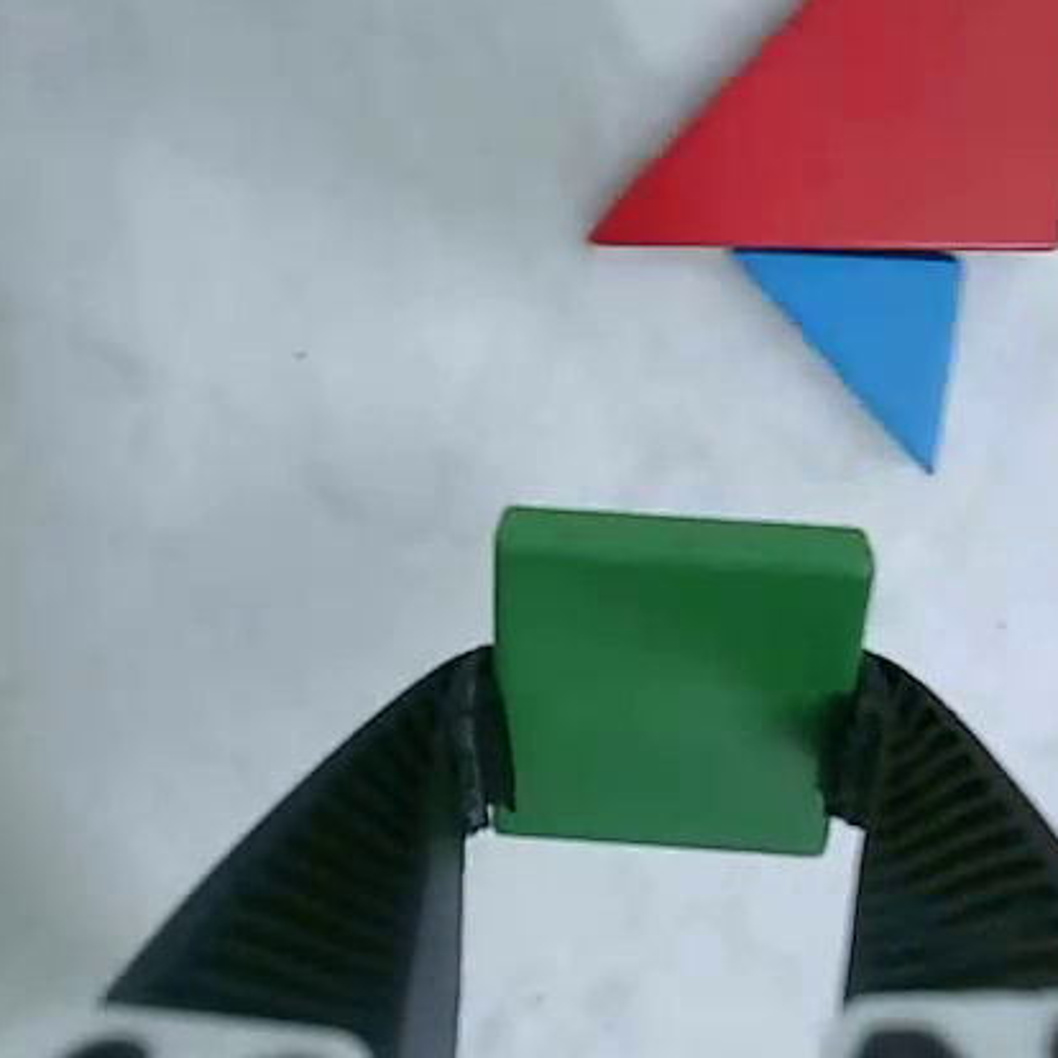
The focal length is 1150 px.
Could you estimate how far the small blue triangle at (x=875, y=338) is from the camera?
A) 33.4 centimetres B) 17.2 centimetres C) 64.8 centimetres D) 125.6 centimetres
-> B
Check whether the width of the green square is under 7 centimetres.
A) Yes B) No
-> A
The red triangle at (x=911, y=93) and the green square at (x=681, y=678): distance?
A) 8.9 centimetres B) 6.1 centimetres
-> A
